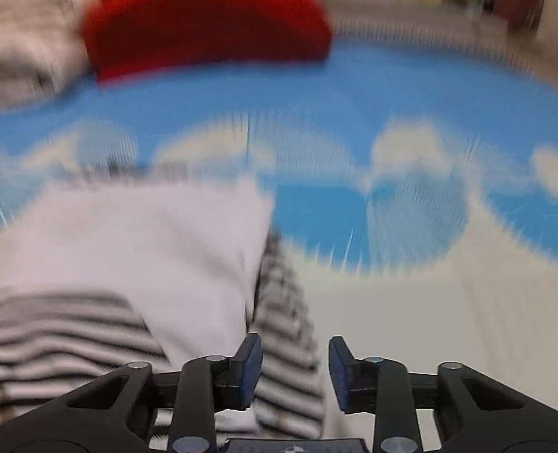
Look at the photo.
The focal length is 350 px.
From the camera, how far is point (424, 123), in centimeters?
Its depth is about 54.9 cm.
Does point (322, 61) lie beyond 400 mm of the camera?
yep
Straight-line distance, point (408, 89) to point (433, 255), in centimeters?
About 48.3 cm apart.
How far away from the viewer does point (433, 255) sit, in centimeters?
I'd estimate 32.9 cm.
